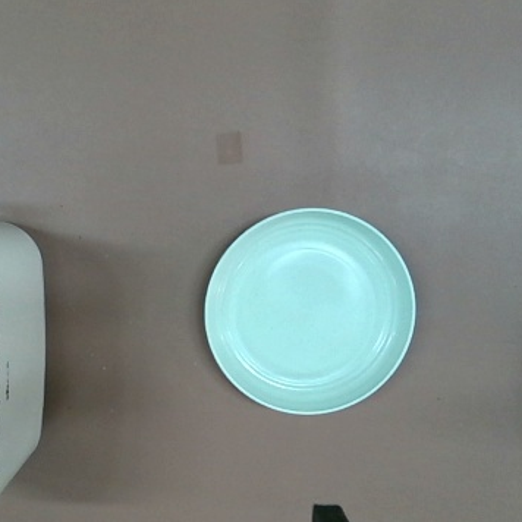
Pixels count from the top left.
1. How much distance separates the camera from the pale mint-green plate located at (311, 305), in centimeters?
Estimated at 55.3 cm.
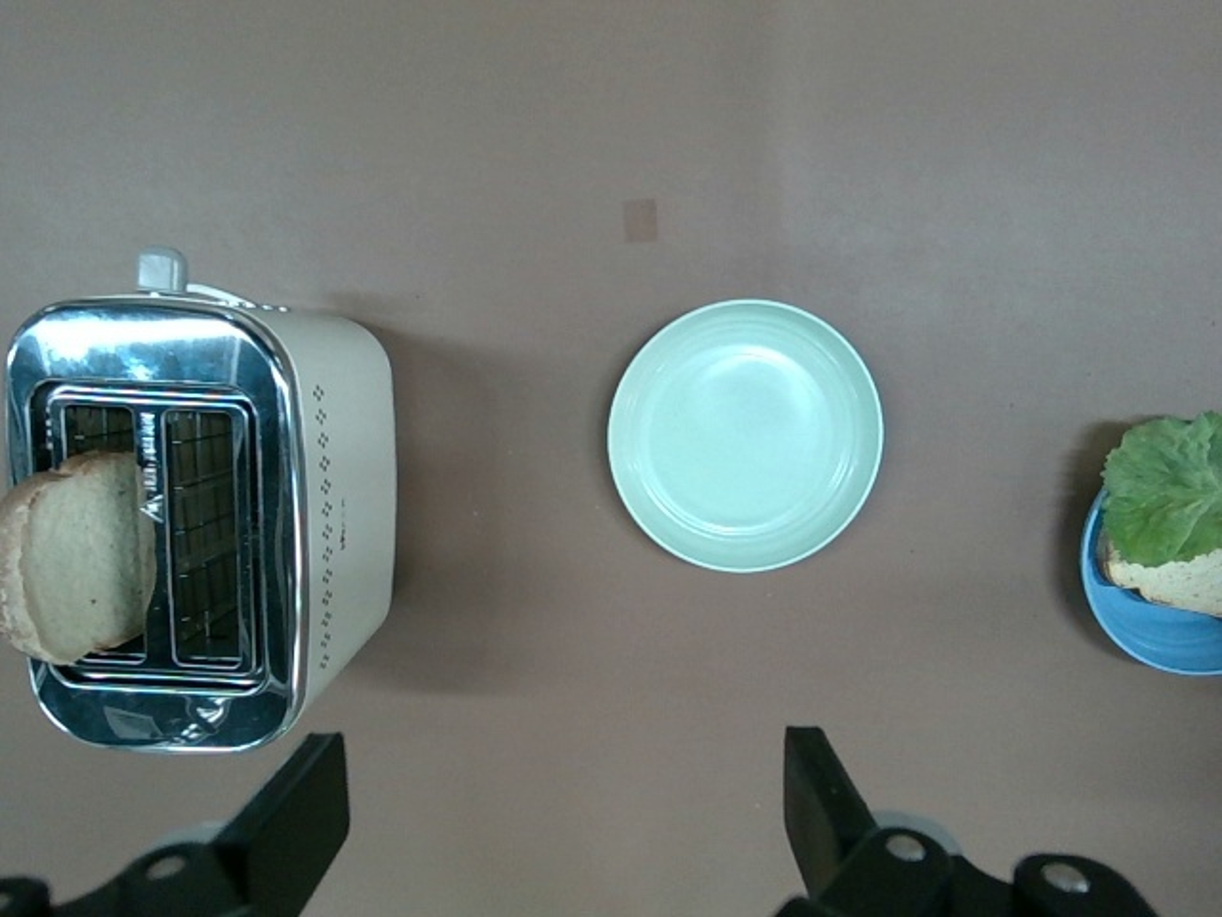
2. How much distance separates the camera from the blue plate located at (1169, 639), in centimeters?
Estimated at 56.8 cm.
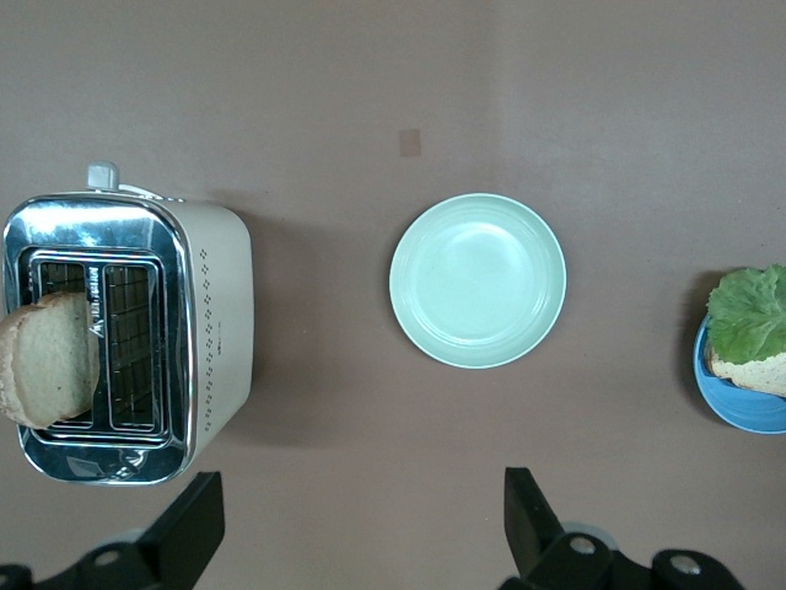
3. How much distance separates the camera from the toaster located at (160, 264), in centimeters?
Estimated at 37.6 cm.
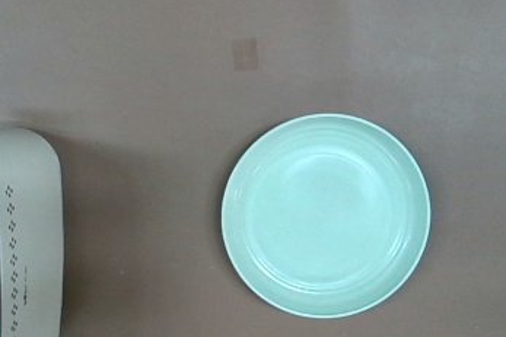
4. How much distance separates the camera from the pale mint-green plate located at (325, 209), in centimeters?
Estimated at 55.5 cm.
